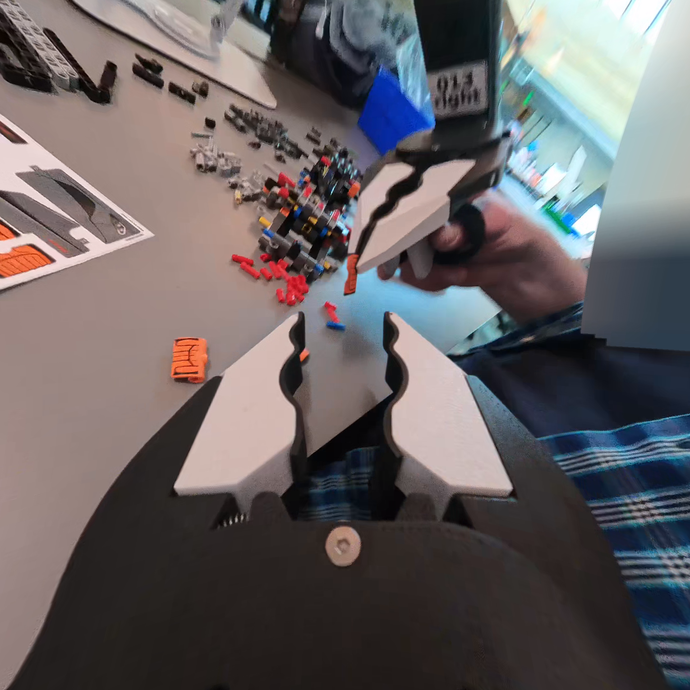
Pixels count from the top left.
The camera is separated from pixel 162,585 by 0.045 metres.
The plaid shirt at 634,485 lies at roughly 0.115 metres from the camera.
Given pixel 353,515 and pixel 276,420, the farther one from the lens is pixel 353,515.
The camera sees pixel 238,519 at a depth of 0.066 metres.
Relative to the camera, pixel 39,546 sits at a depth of 0.097 metres.
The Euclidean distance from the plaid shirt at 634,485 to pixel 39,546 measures 0.219 metres.
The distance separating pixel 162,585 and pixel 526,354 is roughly 0.263 metres.
